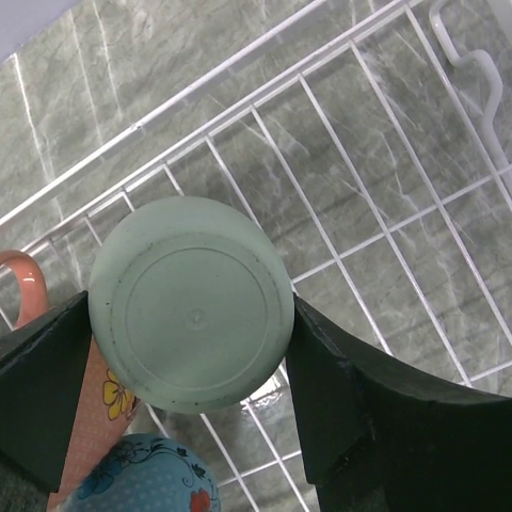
Q: lateral offset of the blue mug from the end effector's fingertips. In mm, please.
21 left
